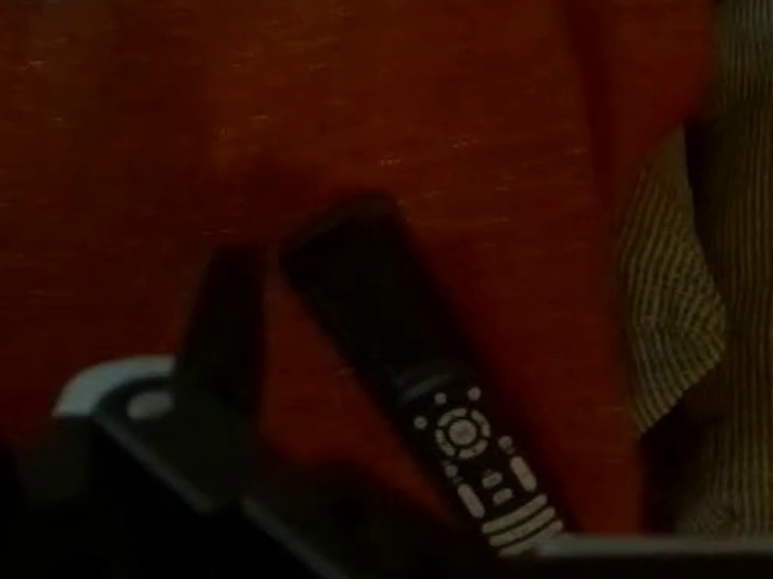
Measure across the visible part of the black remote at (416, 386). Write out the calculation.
Real size ≈ 5.4 cm
Opposite edges: (379, 408), (476, 353)
Size in pixels = √((476 − 379)² + (408 − 353)²) = 112 px
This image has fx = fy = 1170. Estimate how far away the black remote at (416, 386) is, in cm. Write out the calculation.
Distance from the camera = focal length × real size ÷ size in pixels = 1170 × 5.4 ÷ 112 = 56.4 cm
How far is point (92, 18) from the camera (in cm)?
71.6
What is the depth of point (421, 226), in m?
0.59
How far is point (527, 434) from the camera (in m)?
0.57
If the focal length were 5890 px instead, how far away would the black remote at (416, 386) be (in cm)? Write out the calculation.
Distance from the camera = focal length × real size ÷ size in pixels = 5890 × 5.4 ÷ 112 = 284.0 cm
